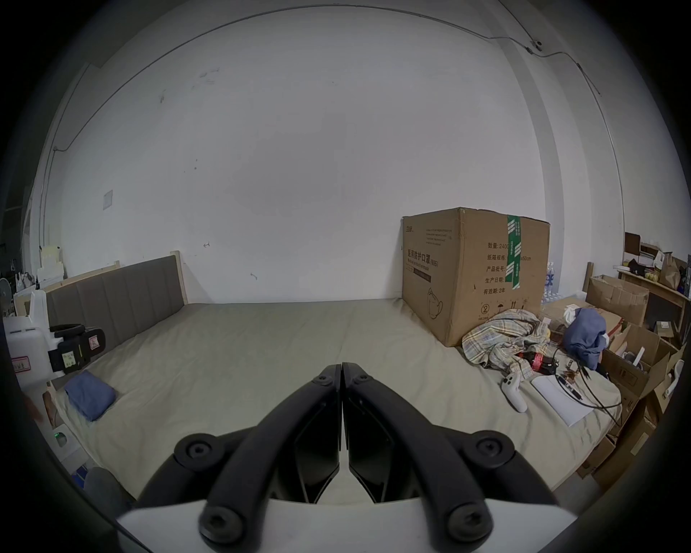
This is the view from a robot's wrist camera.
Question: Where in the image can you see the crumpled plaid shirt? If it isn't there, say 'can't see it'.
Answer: (501, 337)

